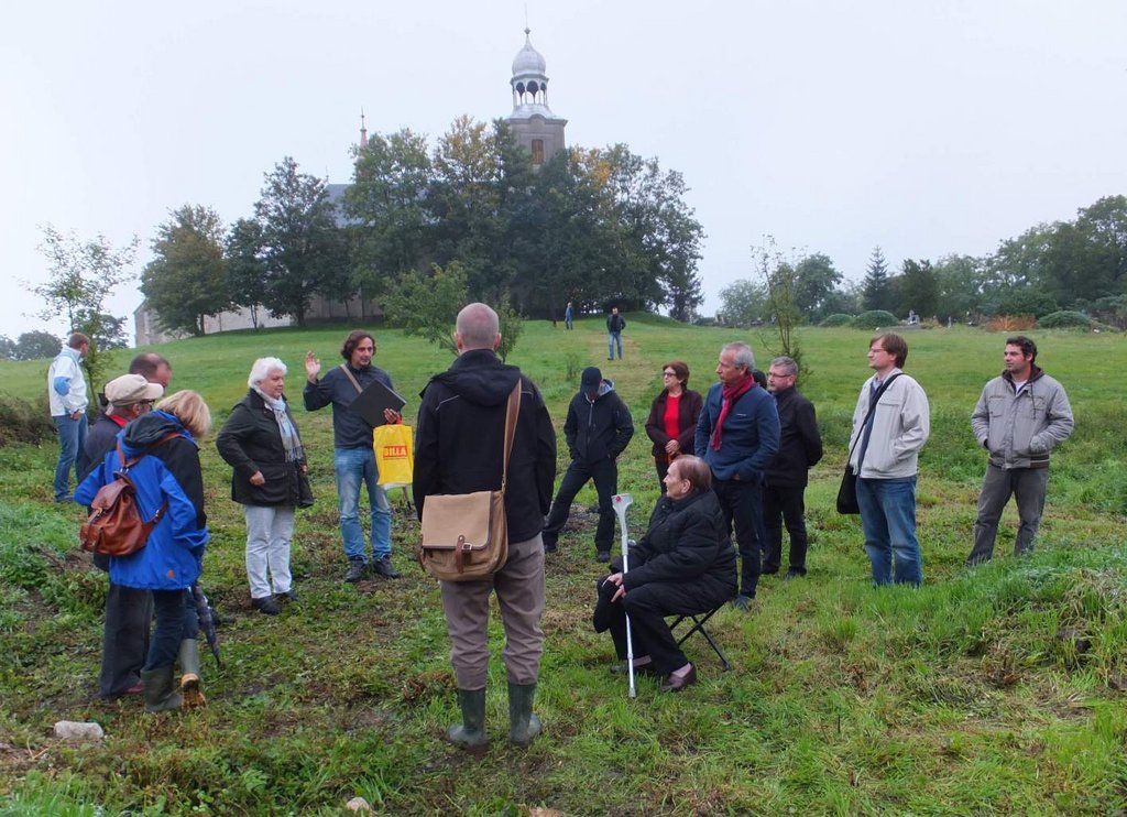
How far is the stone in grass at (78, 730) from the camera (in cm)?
387.7
